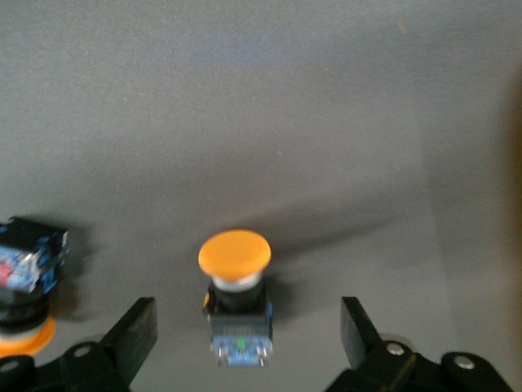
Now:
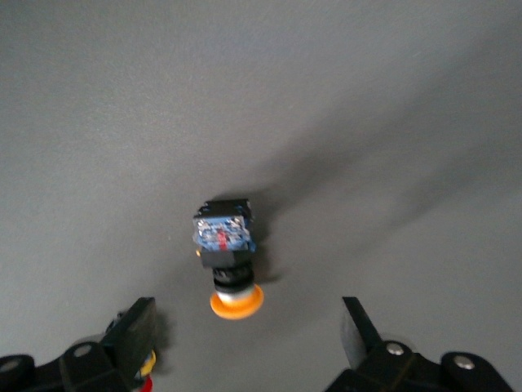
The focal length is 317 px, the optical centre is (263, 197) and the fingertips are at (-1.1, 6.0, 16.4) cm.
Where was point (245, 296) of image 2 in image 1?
[25, 337]
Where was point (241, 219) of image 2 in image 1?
[37, 256]
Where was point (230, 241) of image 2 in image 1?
[11, 279]
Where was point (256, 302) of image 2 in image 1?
[39, 345]
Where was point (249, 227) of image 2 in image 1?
[49, 264]
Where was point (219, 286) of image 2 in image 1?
out of view
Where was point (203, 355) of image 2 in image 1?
out of view
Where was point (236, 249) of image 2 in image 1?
[18, 288]
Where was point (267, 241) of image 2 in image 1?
[80, 279]
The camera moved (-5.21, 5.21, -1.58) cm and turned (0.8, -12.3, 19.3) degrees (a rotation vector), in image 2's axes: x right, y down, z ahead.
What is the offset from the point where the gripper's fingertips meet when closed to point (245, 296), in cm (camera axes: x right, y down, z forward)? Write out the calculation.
Same point in image 1: (25, 337)
Lens distortion: small
Without the rotation = (25, 337) rotated by (-0.8, 12.3, -19.3) degrees = (167, 380)
Parallax in y = 380 - 296 = 84 px
Pixels from centre = 380 - 197 = 183 px
Depth = (focal length × move down - pixels from centre × move ahead) / parallax = (317 × 5.21 - 183 × (-1.58)) / 84 = (1651.57 - (-289.14)) / 84 = 1940.71 / 84 = 23.1 cm
Right of the camera = (x - centre x) × depth / focal length = (245 - 263) × 23.1 / 317 = -1.3 cm
Down from the camera = (y - centre y) × depth / focal length = (296 - 197) × 23.1 / 317 = 7.2 cm
From the fingertips = (right, down, depth) - fingertips = (-1.3, 7.2, 23.1) - (-1.1, 6.0, 16.4) = (-0.2, 1.2, 6.7) cm
Between the fingers? no
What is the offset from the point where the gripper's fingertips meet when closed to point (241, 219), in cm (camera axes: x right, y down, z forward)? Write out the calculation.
Same point in image 1: (37, 256)
Lens distortion: small
Without the rotation = (37, 256) rotated by (-0.8, 12.3, -19.3) degrees = (154, 307)
Parallax in y = 307 - 219 = 88 px
Pixels from centre = 307 - 197 = 110 px
Depth = (focal length × move down - pixels from centre × move ahead) / parallax = (317 × 5.21 - 110 × (-1.58)) / 88 = (1651.57 - (-173.8)) / 88 = 1825.37 / 88 = 20.7 cm
Right of the camera = (x - centre x) × depth / focal length = (241 - 263) × 20.7 / 317 = -1.4 cm
Down from the camera = (y - centre y) × depth / focal length = (219 - 197) × 20.7 / 317 = 1.4 cm
From the fingertips = (right, down, depth) - fingertips = (-1.4, 1.4, 20.7) - (-1.1, 6.0, 16.4) = (-0.3, -4.6, 4.3) cm
Between the fingers? no
